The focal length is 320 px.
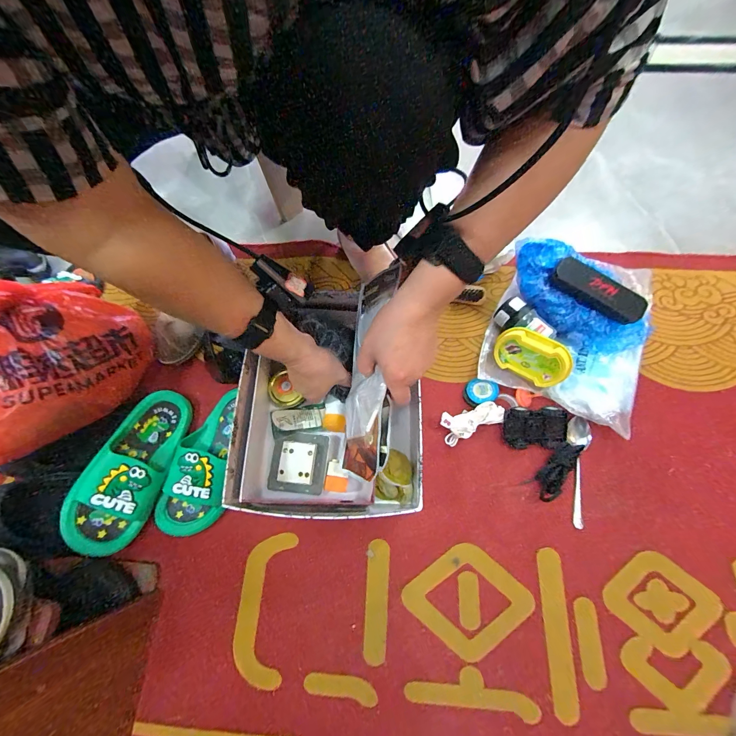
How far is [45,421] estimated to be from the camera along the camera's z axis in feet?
1.365

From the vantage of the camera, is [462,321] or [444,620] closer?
[444,620]

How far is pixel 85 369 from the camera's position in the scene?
44.5 cm

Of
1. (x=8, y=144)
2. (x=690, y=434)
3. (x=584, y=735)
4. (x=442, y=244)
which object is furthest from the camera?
(x=690, y=434)

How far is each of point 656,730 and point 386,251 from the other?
2.476ft

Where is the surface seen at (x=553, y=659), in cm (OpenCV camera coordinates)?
(24.5, 38.6, 41.9)

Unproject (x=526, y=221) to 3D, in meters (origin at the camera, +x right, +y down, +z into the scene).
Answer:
(0.143, -0.132, 0.284)

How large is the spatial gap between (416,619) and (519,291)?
0.536 m

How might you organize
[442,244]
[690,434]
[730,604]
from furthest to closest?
[690,434], [730,604], [442,244]

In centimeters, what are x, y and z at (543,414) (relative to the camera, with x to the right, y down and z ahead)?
(27.7, 7.4, 49.8)

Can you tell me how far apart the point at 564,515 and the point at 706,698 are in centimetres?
24.2

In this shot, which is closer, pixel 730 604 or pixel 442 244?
pixel 442 244

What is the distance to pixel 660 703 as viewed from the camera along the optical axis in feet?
1.303

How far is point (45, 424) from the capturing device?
418 mm

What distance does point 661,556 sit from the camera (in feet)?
1.500

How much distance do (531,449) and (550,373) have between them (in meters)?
0.123

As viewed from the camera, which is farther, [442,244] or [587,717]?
[587,717]

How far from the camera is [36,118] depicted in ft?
0.569

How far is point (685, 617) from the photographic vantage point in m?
0.430

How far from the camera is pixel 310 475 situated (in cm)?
45.7

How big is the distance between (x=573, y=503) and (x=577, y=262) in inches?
15.06

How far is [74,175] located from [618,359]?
2.268 feet

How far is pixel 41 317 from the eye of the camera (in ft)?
1.376
